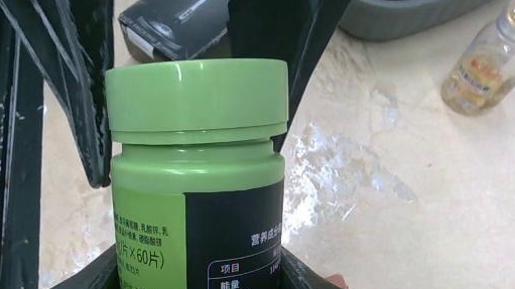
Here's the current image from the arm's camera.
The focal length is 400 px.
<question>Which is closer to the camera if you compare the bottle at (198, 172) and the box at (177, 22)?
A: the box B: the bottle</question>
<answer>B: the bottle</answer>
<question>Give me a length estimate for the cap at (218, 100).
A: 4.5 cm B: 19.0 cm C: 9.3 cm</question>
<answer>A: 4.5 cm</answer>
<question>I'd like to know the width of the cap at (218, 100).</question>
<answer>1.7 cm</answer>
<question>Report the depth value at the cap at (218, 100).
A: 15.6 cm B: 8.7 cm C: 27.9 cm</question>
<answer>B: 8.7 cm</answer>
